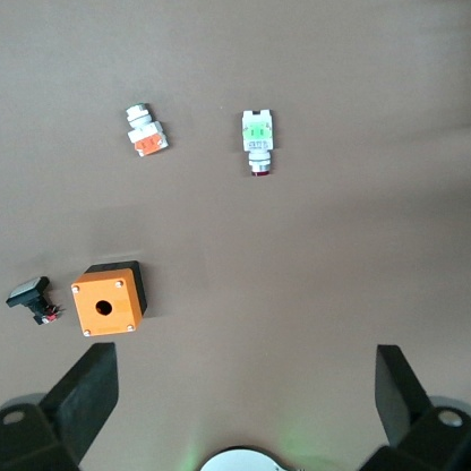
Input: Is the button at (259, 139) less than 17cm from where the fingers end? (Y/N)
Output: N.
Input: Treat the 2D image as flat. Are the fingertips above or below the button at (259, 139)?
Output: Below.
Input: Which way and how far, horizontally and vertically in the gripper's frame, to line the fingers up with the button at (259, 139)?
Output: Left by 0.8cm; up by 10.9cm.
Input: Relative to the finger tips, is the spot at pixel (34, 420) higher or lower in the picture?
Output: Lower.
